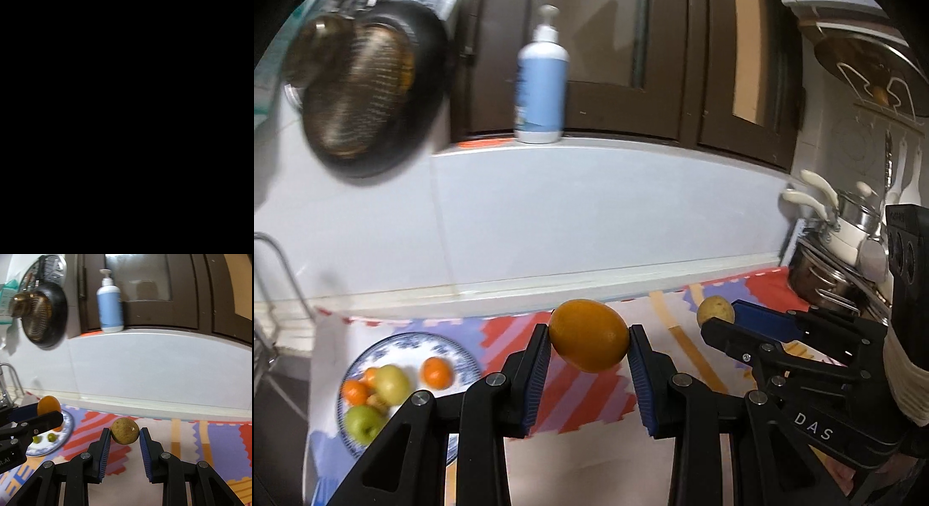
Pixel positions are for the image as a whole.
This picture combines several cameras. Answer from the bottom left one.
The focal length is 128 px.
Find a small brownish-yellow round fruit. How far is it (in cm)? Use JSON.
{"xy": [124, 430], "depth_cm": 11.6}
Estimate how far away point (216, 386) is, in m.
0.281
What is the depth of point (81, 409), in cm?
42.6
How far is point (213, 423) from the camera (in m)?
0.313
